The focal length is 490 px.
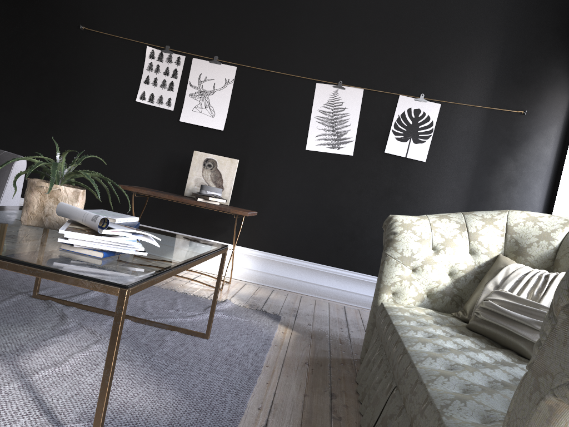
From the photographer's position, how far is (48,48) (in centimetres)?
504

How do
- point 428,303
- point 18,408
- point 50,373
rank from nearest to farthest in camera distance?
point 18,408, point 50,373, point 428,303

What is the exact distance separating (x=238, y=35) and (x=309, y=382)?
3605 millimetres

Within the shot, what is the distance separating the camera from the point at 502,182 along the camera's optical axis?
471cm

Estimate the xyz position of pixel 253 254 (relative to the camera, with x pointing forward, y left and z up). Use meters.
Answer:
(4.93, 0.31, -0.32)

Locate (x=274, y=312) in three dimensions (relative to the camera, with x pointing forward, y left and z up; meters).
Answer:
(3.87, 0.08, -0.70)

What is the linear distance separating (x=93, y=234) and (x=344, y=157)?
11.3 ft

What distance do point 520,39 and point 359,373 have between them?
3.70 metres

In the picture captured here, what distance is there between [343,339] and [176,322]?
3.94 feet

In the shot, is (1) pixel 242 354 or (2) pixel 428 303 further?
(2) pixel 428 303

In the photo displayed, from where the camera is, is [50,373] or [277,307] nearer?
[50,373]

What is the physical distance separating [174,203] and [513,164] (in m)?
3.33

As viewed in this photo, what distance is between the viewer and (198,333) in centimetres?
286

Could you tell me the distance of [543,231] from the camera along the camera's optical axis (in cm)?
279

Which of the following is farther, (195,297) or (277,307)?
(277,307)

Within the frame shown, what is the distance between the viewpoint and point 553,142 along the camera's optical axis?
466 centimetres

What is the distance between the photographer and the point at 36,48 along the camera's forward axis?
505 centimetres

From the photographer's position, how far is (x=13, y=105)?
201 inches

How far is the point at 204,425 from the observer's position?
1848mm

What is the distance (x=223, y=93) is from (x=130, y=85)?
3.14ft

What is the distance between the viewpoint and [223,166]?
15.2 feet

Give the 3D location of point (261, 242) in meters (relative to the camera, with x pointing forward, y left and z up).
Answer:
(4.93, 0.23, -0.19)

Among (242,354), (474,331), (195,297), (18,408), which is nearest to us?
(18,408)
